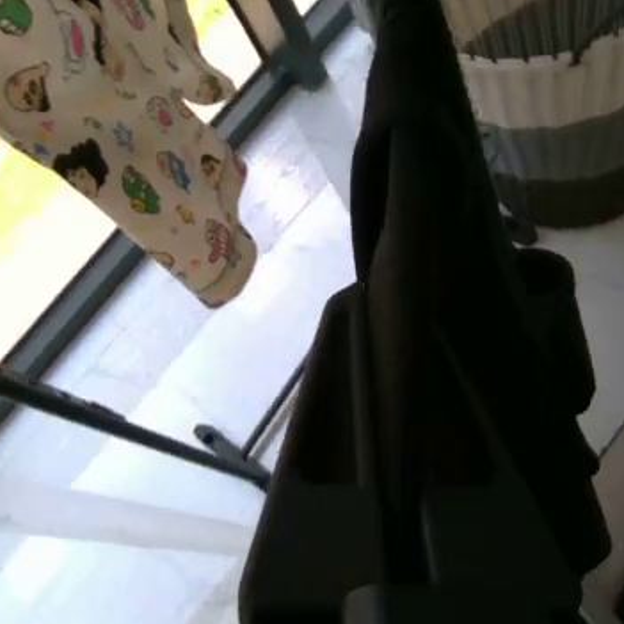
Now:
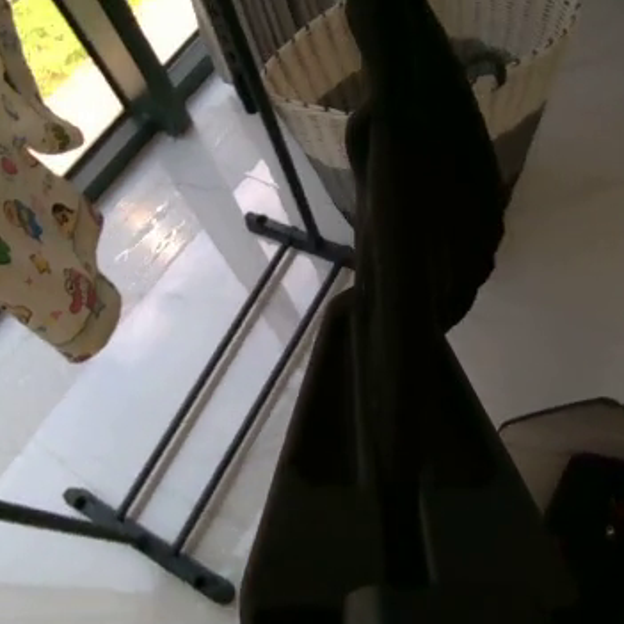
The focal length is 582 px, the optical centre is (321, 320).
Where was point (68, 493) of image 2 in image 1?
[198, 428]
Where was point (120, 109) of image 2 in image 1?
[258, 62]
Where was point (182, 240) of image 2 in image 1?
[309, 194]
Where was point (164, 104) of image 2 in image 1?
[301, 56]
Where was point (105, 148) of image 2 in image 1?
[243, 101]
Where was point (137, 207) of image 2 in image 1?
[270, 160]
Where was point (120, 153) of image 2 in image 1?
[256, 107]
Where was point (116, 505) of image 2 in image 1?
[240, 444]
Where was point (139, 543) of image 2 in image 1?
[260, 481]
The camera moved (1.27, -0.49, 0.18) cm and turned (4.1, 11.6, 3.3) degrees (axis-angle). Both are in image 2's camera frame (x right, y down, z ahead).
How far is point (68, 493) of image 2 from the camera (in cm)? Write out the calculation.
Same point in image 1: (198, 428)
Lens distortion: small
Without the rotation = (198, 428) rotated by (-4.1, -11.6, -3.3) degrees = (73, 492)
Parallax in x = 73 − 68 = 5 px, too small to triangulate
Estimated depth ≈ 121.8 cm
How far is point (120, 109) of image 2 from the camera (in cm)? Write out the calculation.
Same point in image 1: (258, 62)
Lens distortion: small
Without the rotation = (258, 62) rotated by (-4.1, -11.6, -3.3) degrees = (124, 108)
Parallax in x = 124 − 120 = 4 px, too small to triangulate
Estimated depth ≈ 163.7 cm
